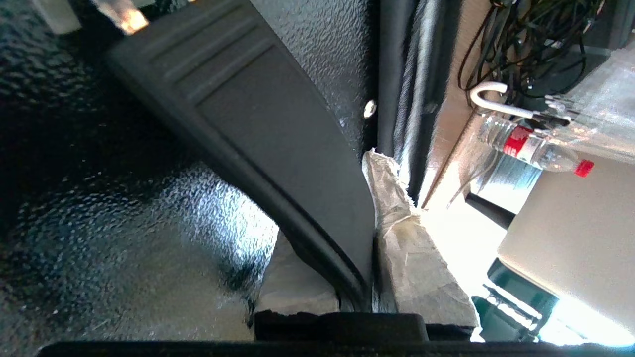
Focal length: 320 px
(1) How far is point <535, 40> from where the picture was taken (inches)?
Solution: 23.8in
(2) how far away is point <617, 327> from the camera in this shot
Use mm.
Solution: 590mm
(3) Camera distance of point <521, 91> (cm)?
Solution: 64.6cm
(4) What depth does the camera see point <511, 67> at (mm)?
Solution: 598mm
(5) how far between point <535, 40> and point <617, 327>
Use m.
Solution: 0.562m
